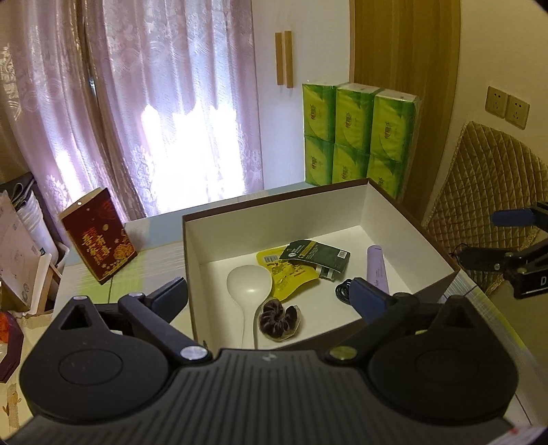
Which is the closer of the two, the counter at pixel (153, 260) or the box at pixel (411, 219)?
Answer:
The box.
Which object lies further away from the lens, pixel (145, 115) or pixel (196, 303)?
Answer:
Pixel (145, 115).
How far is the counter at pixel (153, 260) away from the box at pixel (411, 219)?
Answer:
48.0 cm.
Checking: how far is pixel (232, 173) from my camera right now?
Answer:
152.1 cm.
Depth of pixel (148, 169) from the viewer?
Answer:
130.0 cm.
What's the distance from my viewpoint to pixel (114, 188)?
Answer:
125.5 cm.
